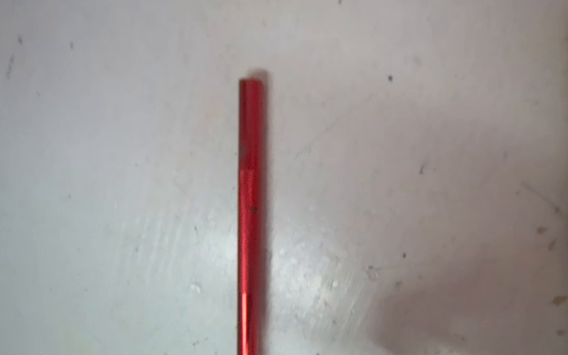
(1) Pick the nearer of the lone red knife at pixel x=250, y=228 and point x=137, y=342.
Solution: lone red knife at pixel x=250, y=228
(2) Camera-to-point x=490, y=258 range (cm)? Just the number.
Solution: 9.6
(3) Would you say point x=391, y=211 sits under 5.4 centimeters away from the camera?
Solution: No
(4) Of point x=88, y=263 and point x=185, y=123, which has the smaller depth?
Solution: point x=185, y=123
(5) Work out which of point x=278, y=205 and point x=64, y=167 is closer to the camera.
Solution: point x=278, y=205
